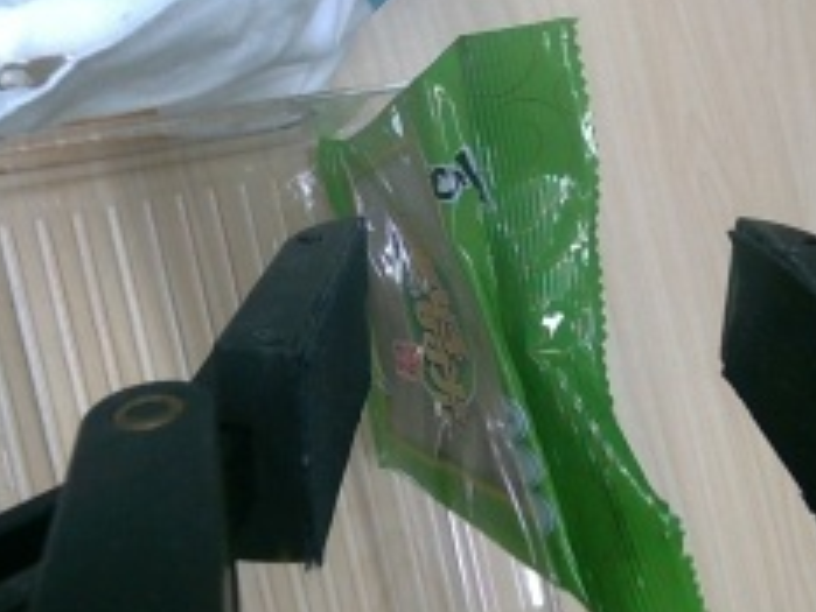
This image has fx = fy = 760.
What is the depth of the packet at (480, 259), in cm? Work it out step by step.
Real span ≈ 10.3 cm
Endpoints: (436, 60), (551, 579)
Span in pixels = √((551 − 436)² + (579 − 60)²) = 532 px
Distance from the camera = focal length × real span ÷ span in pixels = 760 × 10.3 ÷ 532 = 14.7 cm
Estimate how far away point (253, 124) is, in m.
0.259
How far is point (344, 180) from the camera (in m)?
0.236
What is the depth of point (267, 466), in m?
0.072
